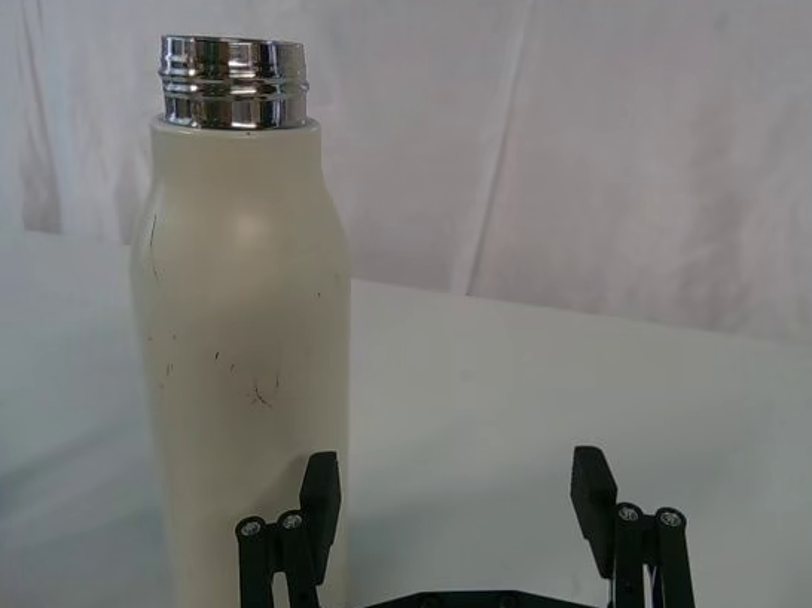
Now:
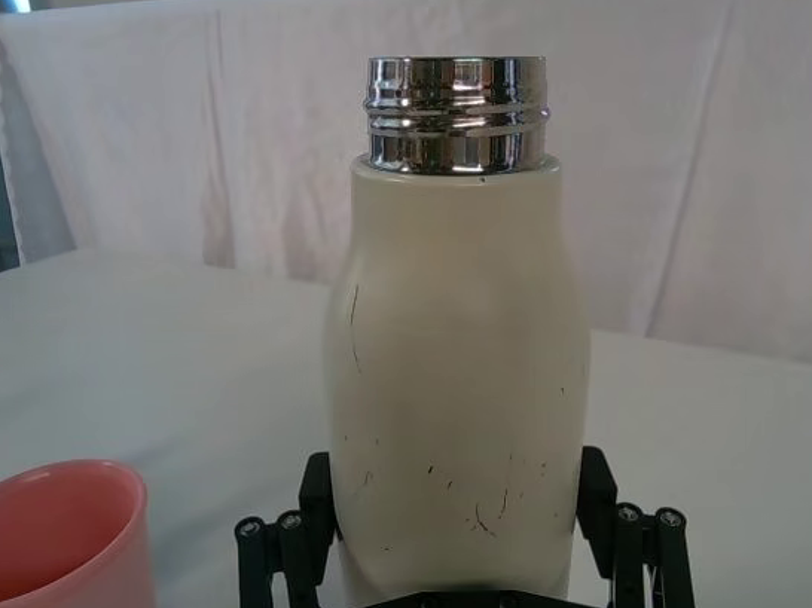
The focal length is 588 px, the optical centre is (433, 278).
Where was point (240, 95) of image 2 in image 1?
[63, 51]
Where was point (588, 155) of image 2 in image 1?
[414, 130]
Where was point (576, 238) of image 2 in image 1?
[405, 206]
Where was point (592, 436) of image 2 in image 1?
[409, 374]
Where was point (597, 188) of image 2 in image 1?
[423, 161]
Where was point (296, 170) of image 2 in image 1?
[130, 133]
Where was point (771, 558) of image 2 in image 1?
[536, 453]
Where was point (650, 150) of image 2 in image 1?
[468, 129]
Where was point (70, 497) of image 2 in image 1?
out of view
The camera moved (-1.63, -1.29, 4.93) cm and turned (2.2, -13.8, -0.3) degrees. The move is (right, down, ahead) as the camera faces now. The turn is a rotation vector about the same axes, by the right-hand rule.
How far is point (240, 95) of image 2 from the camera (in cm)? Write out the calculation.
Same point in image 1: (63, 51)
Lens distortion: small
Without the rotation = (63, 51) rotated by (-2.2, 13.8, 0.3) degrees = (242, 98)
Parallax in y = 98 - 95 = 3 px, too small to triangulate
Estimated depth ~ 68.2 cm
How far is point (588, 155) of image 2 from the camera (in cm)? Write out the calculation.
Same point in image 1: (414, 130)
Lens distortion: small
Without the rotation = (414, 130) rotated by (-2.2, 13.8, 0.3) degrees = (558, 151)
Parallax in x = 558 - 588 = -30 px
Pixels from centre = 558 - 433 = 125 px
Depth = (focal length * move right - pixels from centre * move ahead) / parallax = (588 * (-1.63) - 125 * 4.93) / (-30) = (-958.44 - 616.25) / (-30) = -1574.69 / (-30) = 52.5 cm
